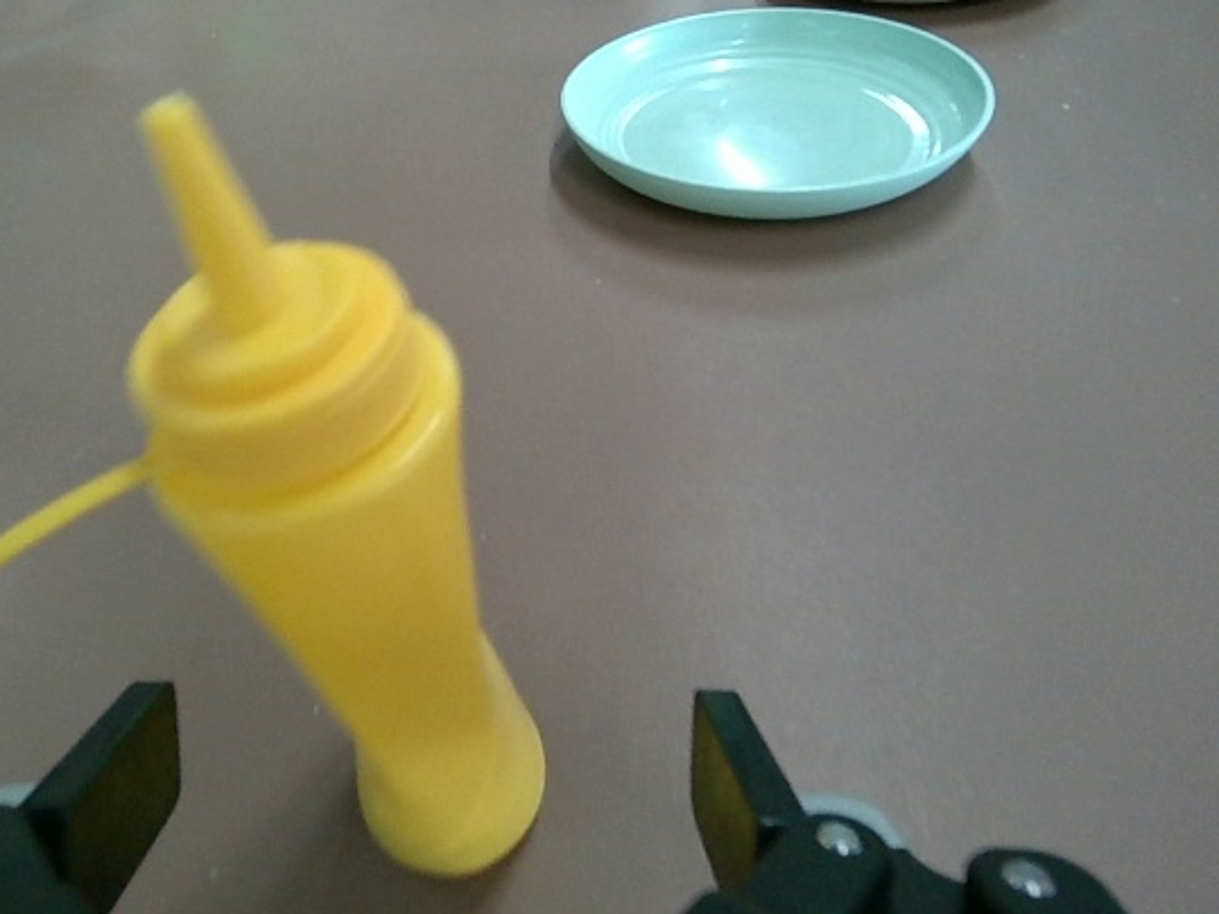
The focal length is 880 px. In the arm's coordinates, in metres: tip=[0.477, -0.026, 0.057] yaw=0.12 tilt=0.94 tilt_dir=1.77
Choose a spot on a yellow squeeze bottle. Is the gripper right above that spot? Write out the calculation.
Yellow squeeze bottle: at (297, 394)
Where the gripper would land: (443, 707)
Offset right in the picture ≈ -0.003 m
Offset up in the picture ≈ -0.003 m
Picture right, in the arm's axes = (cos(yaw), sin(yaw)) = (cos(0.12), sin(0.12)) = (0.993, 0.120)
Picture up, in the arm's axes = (-sin(yaw), cos(yaw)) = (-0.120, 0.993)
Move = offset right · picture right + offset up · picture up = -0.003 · (0.993, 0.120) + (-0.003) · (-0.120, 0.993) = (-0.003, -0.003) m
Target = tip + move = (0.477, -0.026) + (-0.003, -0.003) = (0.474, -0.029) m
Length of the move = √((-0.003)² + (-0.003)²) = 0.004 m
Lined up (within 0.02 m)? 0.004 < 0.02, so yes
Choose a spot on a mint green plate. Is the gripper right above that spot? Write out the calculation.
Mint green plate: at (770, 111)
Where the gripper would land: (443, 707)
Offset right in the picture ≈ 0.148 m
Offset up in the picture ≈ 0.339 m
Picture right, in the arm's axes = (cos(yaw), sin(yaw)) = (cos(0.12), sin(0.12)) = (0.993, 0.120)
Picture up, in the arm's axes = (-sin(yaw), cos(yaw)) = (-0.120, 0.993)
Move = offset right · picture right + offset up · picture up = 0.148 · (0.993, 0.120) + 0.339 · (-0.120, 0.993) = (0.106, 0.354) m
Target = tip + move = (0.477, -0.026) + (0.106, 0.354) = (0.583, 0.328) m
Length of the move = √(0.106² + 0.354²) = 0.370 m
Lined up (within 0.02 m)? 0.370 ≥ 0.02, so no
